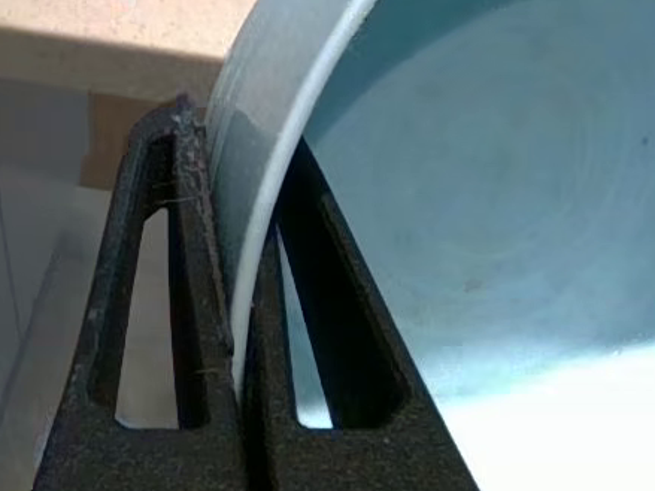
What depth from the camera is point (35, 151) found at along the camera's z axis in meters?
1.050

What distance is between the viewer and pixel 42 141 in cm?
107.1

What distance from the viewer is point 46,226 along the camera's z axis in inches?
46.16

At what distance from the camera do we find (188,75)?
0.494 m

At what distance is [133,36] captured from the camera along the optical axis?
48.4 cm

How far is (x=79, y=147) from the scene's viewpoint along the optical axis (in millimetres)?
1259

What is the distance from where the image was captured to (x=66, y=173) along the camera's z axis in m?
1.210

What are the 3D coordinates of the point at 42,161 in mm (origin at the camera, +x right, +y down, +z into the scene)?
(-330, -96, 1087)

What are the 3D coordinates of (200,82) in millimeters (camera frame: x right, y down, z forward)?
(-66, -84, 497)

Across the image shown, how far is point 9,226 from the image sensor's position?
1.007 m

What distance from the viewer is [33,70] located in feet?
1.635
